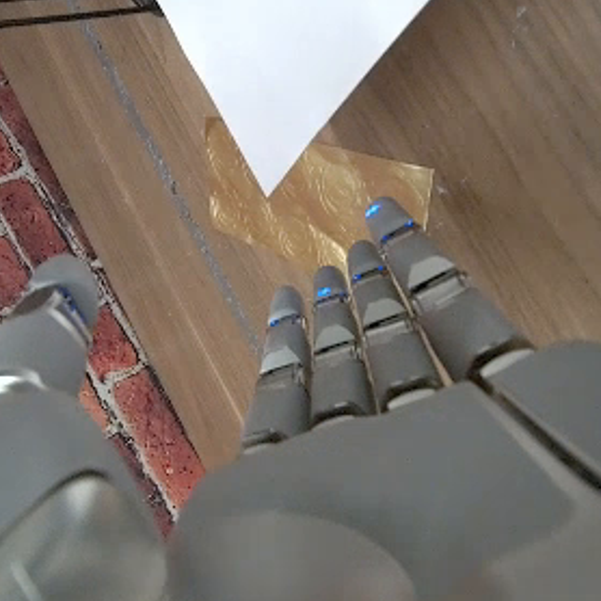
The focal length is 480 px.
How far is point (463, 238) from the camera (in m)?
0.22
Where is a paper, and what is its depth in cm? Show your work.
Position in the image: (305, 223)
Edges: (296, 262), (323, 146)
Size in pixels = √((323 - 296)² + (262 - 146)²) = 119 px
Real size ≈ 7.4 cm
Distance from the camera = focal length · real size / size in pixels = 480 · 7.4 / 119 = 29.8 cm
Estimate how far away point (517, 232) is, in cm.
20.1
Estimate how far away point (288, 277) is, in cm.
33.9
